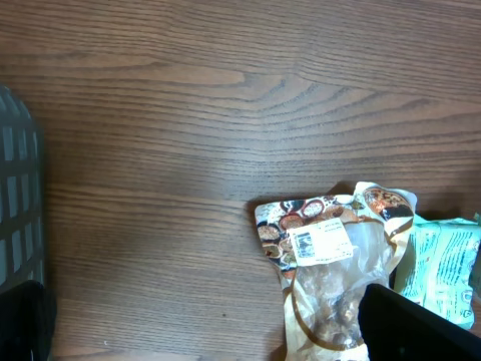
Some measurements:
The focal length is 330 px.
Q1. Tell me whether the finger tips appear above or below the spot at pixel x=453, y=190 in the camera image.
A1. below

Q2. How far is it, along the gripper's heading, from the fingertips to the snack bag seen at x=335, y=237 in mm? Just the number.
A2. 166

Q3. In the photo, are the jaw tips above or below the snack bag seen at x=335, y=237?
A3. below

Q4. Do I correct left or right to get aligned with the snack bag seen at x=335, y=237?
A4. right

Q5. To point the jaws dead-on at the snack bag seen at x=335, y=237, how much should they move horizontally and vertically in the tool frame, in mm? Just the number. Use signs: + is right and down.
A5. [115, 98]

